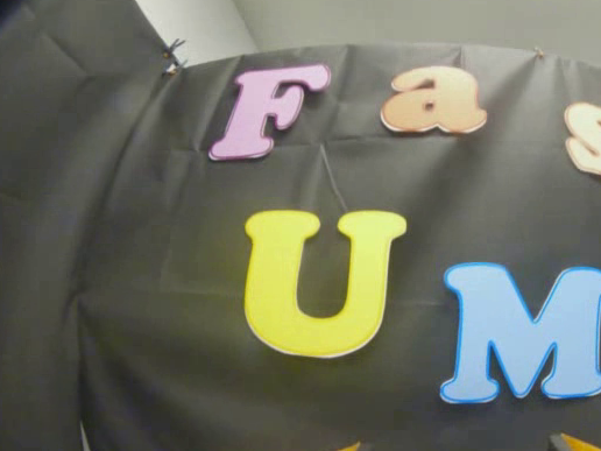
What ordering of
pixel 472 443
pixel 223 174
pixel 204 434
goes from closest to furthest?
pixel 472 443 → pixel 204 434 → pixel 223 174

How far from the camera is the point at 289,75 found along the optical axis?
98.5cm

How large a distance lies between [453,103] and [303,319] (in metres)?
0.656

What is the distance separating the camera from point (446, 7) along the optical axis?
5.734ft

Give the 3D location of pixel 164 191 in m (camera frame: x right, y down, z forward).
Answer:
(-0.365, -0.107, 0.937)

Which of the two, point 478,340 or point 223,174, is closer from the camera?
point 478,340

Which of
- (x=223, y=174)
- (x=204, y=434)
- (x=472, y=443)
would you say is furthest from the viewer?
(x=223, y=174)

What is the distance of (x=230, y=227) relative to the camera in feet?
2.753

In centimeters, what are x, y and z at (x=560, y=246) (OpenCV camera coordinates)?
(52.0, 3.6, 61.8)

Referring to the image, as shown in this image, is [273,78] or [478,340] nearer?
[478,340]

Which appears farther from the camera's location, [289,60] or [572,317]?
[289,60]

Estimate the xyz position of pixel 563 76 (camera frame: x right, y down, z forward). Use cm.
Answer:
(64.5, -50.5, 76.1)

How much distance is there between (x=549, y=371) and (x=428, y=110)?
723mm

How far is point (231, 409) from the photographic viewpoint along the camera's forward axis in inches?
27.47

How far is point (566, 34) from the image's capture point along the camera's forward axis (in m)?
1.521

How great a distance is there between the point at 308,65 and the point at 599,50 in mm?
1851

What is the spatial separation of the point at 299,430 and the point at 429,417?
26.2 centimetres

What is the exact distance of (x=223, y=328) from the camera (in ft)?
2.480

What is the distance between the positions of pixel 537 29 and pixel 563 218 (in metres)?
1.790

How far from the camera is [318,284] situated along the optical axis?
2.410 feet

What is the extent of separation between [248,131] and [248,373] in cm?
64.3

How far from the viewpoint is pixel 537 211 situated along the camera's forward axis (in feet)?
2.157

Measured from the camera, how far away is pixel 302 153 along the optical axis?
0.870 metres
